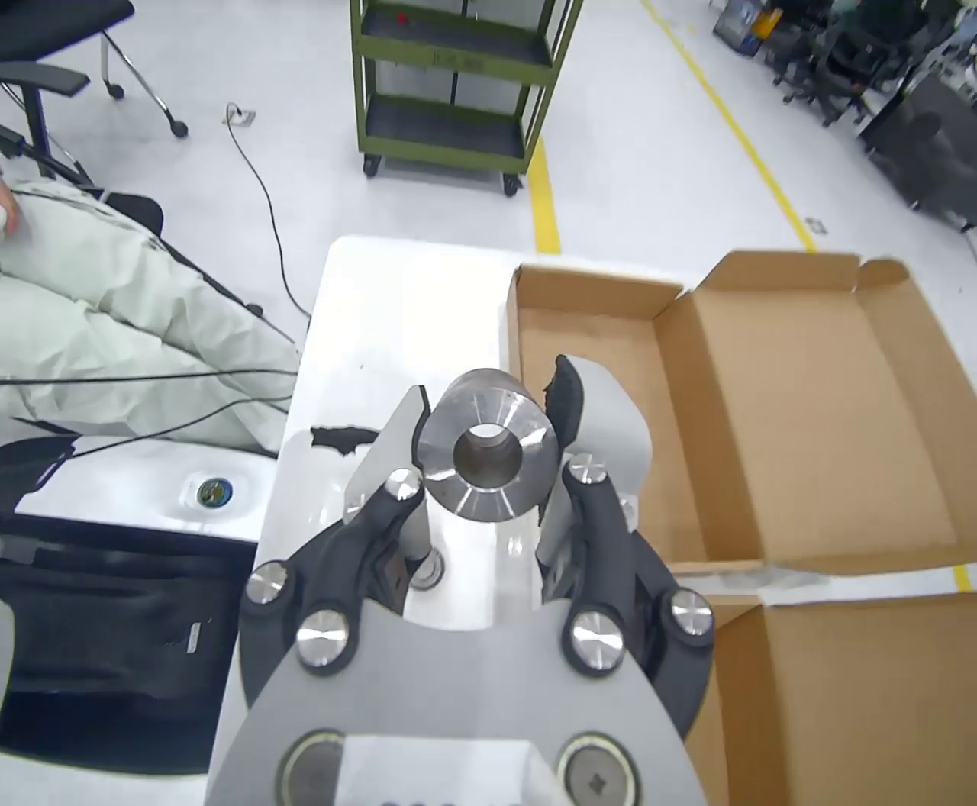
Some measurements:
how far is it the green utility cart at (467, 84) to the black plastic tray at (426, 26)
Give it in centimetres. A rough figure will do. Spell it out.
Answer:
Thirty centimetres.
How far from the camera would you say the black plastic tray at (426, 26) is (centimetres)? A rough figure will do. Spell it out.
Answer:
One hundred thirteen centimetres.
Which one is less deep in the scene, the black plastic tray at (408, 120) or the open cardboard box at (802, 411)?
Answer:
The open cardboard box.
